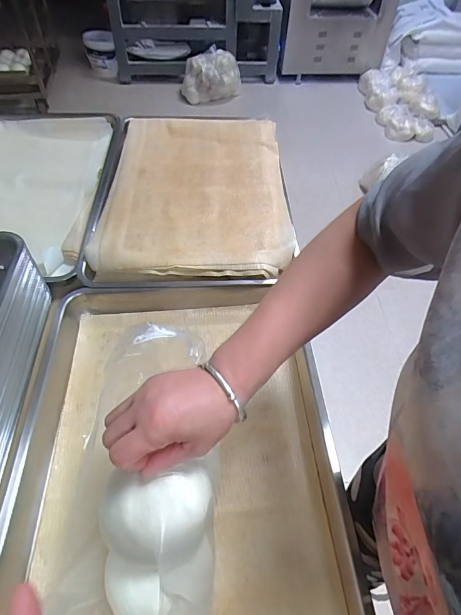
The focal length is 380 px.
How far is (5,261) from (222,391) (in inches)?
16.98

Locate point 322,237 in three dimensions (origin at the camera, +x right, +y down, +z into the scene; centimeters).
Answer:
(9.2, -7.0, 37.9)

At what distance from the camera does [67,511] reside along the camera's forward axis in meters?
0.474

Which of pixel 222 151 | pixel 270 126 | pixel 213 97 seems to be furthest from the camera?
pixel 213 97

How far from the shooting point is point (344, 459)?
4.048 feet

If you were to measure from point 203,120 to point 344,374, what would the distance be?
0.980m

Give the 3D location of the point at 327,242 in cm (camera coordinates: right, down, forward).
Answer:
(9.5, -6.4, 37.2)

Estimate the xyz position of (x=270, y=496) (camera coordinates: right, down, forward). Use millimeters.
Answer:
(51, 241, 484)

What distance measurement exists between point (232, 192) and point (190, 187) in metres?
0.087

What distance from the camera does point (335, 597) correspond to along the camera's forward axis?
417 millimetres

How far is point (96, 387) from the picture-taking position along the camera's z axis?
0.582 m

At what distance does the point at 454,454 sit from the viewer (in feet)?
0.615

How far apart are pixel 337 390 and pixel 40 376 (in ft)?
3.501

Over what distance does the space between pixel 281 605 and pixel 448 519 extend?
1.075ft

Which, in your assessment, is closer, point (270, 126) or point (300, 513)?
point (300, 513)

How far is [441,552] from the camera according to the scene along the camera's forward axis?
18.5 cm

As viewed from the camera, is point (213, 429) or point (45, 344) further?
point (45, 344)

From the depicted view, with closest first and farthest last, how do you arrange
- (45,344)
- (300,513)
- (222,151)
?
1. (300,513)
2. (45,344)
3. (222,151)

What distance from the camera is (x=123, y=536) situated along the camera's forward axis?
12.57 inches

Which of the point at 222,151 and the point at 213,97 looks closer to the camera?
the point at 222,151

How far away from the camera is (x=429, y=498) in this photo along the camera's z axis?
0.640 ft

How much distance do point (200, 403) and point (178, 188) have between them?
57.5 cm

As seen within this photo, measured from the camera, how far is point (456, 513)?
0.598ft
